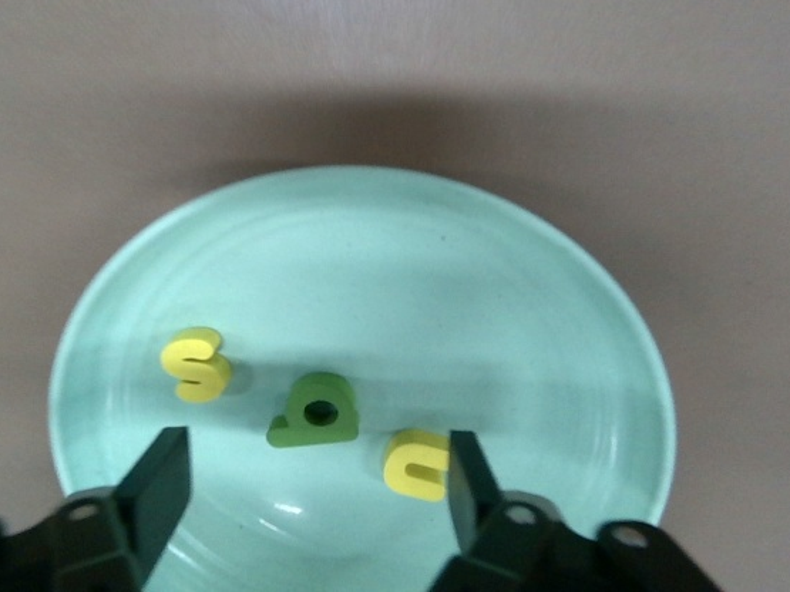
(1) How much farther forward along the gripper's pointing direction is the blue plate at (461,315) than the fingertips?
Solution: 0.021 metres
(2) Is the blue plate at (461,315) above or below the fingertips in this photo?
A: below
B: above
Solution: B
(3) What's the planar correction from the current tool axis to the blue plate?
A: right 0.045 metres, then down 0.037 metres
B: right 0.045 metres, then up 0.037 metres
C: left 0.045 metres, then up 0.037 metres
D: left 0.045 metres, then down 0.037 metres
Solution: B
